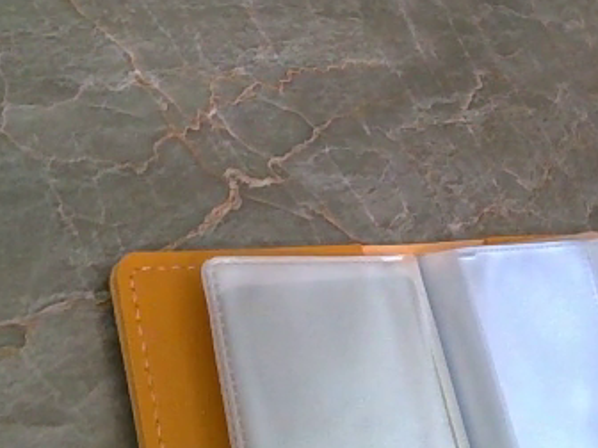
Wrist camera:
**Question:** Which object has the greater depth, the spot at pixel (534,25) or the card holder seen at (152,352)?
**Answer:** The spot at pixel (534,25)

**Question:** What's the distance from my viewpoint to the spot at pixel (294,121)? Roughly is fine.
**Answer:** 17 centimeters

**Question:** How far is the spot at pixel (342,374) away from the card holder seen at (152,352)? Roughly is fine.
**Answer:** 4 centimeters

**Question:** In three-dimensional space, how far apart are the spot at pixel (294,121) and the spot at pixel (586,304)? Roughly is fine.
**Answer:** 10 centimeters

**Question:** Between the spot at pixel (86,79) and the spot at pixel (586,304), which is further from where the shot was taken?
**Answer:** The spot at pixel (586,304)

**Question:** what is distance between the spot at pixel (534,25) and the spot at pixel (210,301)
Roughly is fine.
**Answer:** 19 centimeters

